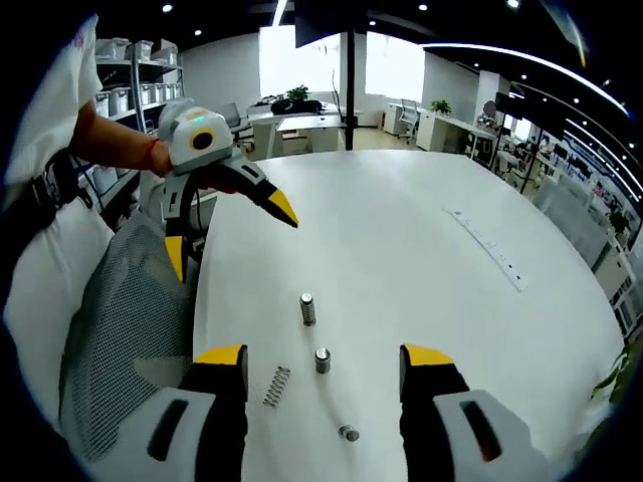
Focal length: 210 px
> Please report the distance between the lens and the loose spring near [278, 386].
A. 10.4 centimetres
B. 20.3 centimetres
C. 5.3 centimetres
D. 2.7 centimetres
B
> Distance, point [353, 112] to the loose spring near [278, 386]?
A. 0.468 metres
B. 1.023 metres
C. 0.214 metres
B
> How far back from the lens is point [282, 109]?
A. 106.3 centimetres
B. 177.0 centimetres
B
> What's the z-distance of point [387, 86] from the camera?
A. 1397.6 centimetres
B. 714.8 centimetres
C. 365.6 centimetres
C
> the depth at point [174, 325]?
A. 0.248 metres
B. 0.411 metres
A
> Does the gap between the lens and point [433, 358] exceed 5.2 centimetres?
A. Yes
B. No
A
